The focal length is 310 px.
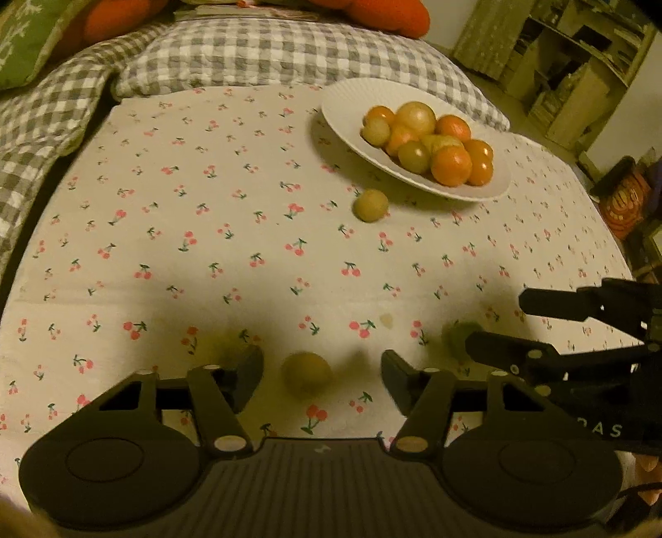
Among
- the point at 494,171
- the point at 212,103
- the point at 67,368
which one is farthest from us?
the point at 212,103

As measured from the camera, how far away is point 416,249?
24.6 cm

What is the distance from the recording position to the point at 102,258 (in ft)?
0.645

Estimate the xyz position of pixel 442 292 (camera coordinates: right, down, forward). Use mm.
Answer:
(94, 7, 229)

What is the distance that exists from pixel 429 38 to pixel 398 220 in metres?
2.437

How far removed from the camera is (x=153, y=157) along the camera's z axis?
0.256m

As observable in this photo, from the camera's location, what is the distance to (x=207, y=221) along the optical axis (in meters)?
0.227

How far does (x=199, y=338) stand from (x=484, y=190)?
0.270 meters

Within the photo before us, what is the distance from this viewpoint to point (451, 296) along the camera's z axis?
0.229 metres

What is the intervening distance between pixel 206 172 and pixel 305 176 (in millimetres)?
91

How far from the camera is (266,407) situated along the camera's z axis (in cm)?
16.9

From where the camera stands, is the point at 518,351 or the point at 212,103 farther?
the point at 212,103

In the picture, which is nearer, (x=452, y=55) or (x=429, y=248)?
(x=429, y=248)

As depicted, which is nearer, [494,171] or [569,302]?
[569,302]

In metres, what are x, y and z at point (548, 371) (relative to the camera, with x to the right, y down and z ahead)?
(0.094, 0.036, 0.098)

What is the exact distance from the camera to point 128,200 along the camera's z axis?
0.744 ft

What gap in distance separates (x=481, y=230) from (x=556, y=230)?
0.502ft

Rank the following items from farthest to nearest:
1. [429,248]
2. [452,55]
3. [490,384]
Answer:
[452,55], [429,248], [490,384]

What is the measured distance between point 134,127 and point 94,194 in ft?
0.358

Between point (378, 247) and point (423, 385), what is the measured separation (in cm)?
15.4

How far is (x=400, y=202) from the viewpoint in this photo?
270 mm

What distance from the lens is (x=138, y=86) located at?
291 mm

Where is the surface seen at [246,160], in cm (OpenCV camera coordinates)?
(-7.0, -11.4, 26.7)
